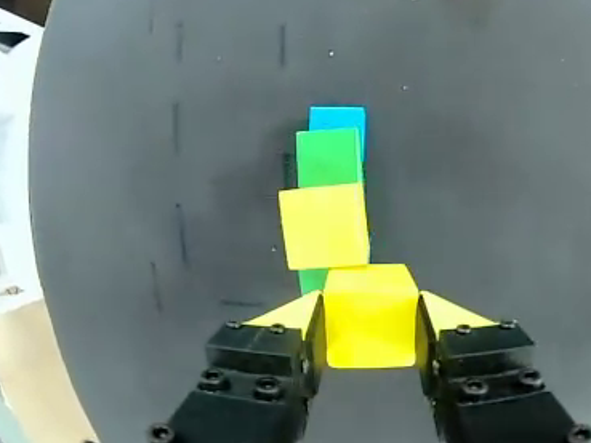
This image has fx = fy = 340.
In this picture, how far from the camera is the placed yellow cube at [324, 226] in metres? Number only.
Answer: 0.124
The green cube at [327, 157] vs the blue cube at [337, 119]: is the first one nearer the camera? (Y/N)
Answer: Y
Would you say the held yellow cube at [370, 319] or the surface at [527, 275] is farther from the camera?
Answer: surface at [527, 275]
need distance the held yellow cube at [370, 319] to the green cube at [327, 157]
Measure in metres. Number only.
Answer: 0.077
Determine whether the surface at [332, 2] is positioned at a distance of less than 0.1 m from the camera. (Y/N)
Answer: N
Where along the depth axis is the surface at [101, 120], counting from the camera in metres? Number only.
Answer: 0.249
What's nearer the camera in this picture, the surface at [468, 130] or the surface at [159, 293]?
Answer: surface at [468, 130]
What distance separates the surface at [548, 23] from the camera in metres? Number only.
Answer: 0.157
